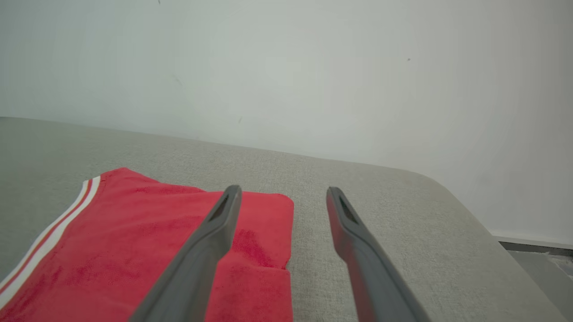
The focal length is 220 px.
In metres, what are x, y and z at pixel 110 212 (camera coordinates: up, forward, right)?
(-0.050, 0.209, -0.169)

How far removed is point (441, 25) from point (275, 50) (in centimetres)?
35.9

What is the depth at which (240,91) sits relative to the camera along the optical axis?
0.55m

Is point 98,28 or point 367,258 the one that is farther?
point 98,28

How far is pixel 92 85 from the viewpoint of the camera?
22.52 inches

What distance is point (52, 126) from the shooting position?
1.444 feet

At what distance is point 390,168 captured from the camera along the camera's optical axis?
433 mm

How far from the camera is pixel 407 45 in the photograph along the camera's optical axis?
0.48 m

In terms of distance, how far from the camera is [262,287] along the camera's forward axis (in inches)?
6.55

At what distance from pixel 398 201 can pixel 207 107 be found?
1.601ft

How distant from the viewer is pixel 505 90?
509mm

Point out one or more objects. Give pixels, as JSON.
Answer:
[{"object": "floor", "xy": [536, 254]}]

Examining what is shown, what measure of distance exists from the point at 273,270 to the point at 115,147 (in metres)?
0.35

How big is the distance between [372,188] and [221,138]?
0.42 metres

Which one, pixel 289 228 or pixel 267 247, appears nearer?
pixel 267 247

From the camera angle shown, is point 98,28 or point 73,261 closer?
point 73,261

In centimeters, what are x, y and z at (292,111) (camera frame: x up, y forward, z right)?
(12.5, 56.5, 1.8)

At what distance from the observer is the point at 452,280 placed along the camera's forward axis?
0.753ft
